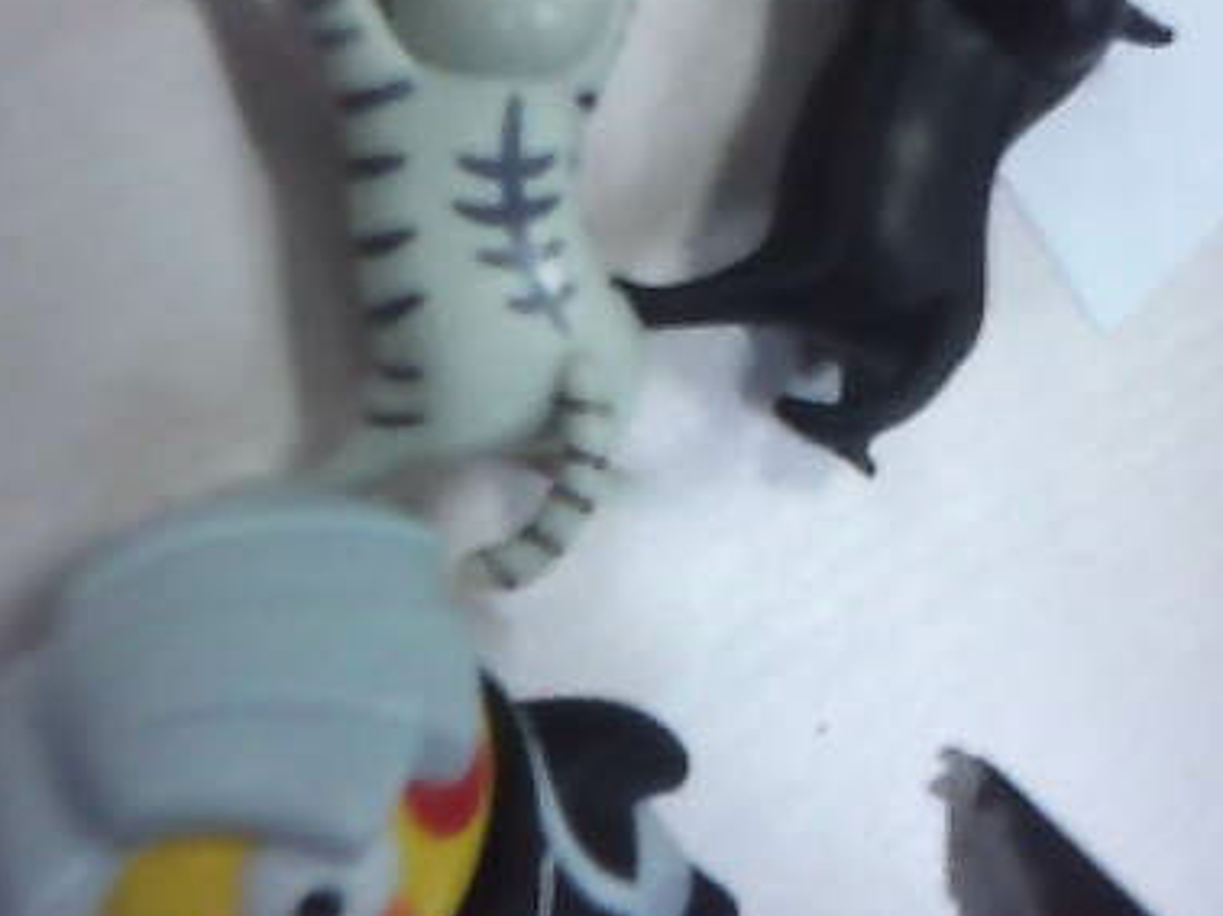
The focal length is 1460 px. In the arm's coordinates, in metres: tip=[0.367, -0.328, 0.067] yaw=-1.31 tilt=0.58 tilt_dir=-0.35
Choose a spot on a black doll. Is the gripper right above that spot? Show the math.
Black doll: pixel (939, 189)
Spot straight below the gripper: (385, 828)
Offset right in the image ≈ 0.052 m
Offset up in the image ≈ 0.042 m
Image right, in the arm's axes = (cos(yaw), sin(yaw)) = (cos(-1.31), sin(-1.31)) = (0.258, -0.966)
Image up, in the arm's axes = (-sin(yaw), cos(yaw)) = (0.966, 0.258)
Move = offset right · image right + offset up · image up = 0.052 · (0.258, -0.966) + 0.042 · (0.966, 0.258) = (0.054, -0.039) m
Goal = tip + move = (0.367, -0.328) + (0.054, -0.039) = (0.421, -0.367) m
Length of the move = √(0.054² + (-0.039)²) = 0.067 m
Lined up (within 0.02 m)? 0.067 ≥ 0.02, so no
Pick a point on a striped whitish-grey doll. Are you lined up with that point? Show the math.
Striped whitish-grey doll: pixel (473, 189)
Spot straight below the gripper: (385, 828)
Offset right in the image ≈ 0.010 m
Offset up in the image ≈ 0.041 m
Image right, in the arm's axes = (cos(yaw), sin(yaw)) = (cos(-1.31), sin(-1.31)) = (0.258, -0.966)
Image up, in the arm's axes = (-sin(yaw), cos(yaw)) = (0.966, 0.258)
Move = offset right · image right + offset up · image up = 0.010 · (0.258, -0.966) + 0.041 · (0.966, 0.258) = (0.042, 0.001) m
Goal = tip + move = (0.367, -0.328) + (0.042, 0.001) = (0.409, -0.327) m
Length of the move = √(0.042² + 0.001²) = 0.042 m
Lined up (within 0.02 m)? 0.042 ≥ 0.02, so no
